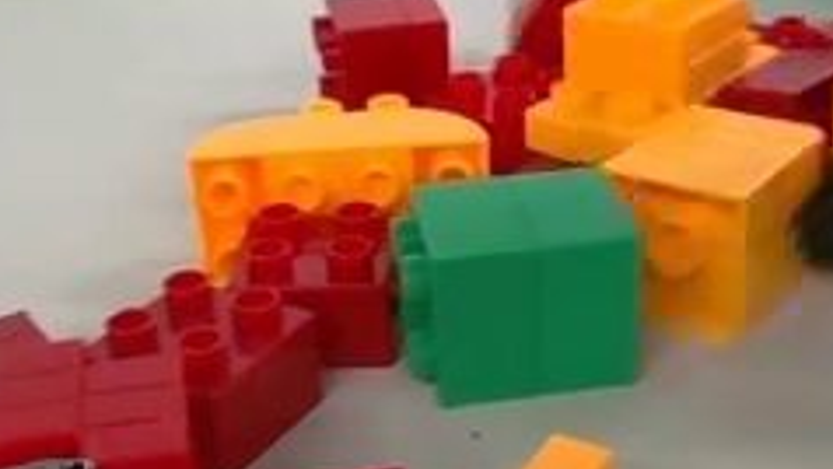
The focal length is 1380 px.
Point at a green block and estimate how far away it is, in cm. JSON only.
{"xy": [523, 267], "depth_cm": 22.8}
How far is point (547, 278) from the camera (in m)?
0.229
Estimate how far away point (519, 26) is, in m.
0.339
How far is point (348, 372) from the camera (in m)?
0.252
